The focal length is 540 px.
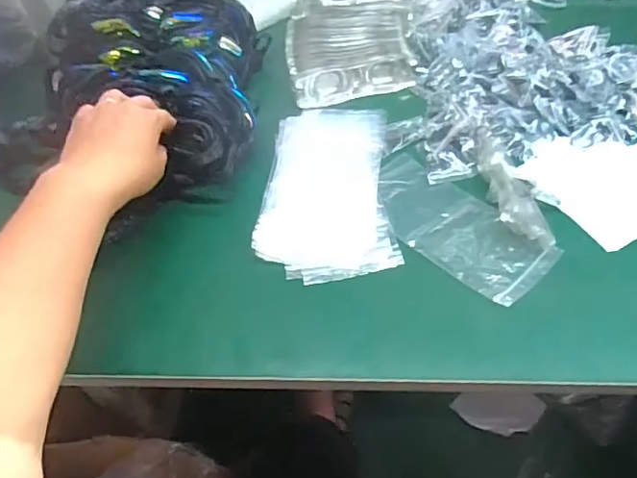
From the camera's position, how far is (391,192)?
578 millimetres

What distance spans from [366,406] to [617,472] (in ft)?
1.812

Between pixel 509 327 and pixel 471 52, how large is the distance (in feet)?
1.246

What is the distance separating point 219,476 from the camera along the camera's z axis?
74.6cm

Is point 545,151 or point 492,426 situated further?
point 492,426

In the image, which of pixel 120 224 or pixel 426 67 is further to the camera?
pixel 426 67

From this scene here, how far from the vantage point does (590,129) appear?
0.609 meters

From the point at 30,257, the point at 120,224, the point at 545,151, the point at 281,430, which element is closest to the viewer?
the point at 30,257

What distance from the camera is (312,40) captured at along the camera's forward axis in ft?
2.367

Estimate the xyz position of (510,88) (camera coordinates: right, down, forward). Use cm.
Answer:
(23.5, -18.3, 65.0)

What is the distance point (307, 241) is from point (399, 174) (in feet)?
0.447

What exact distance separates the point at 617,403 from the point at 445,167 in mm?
883

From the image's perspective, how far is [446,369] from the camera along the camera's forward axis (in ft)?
1.612

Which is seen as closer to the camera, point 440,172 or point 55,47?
point 440,172

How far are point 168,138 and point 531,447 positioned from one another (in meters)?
1.017

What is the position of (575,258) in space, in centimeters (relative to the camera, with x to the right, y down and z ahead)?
(25.1, 1.9, 51.5)

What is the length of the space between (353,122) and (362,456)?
0.839 metres

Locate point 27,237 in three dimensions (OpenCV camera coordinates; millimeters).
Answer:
(-204, -1, 393)

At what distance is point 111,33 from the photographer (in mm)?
665

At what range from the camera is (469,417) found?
1184mm

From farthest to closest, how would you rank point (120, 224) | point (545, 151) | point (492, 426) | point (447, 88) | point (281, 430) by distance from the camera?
1. point (492, 426)
2. point (281, 430)
3. point (447, 88)
4. point (545, 151)
5. point (120, 224)

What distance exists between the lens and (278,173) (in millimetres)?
603

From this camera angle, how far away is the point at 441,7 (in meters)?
0.769
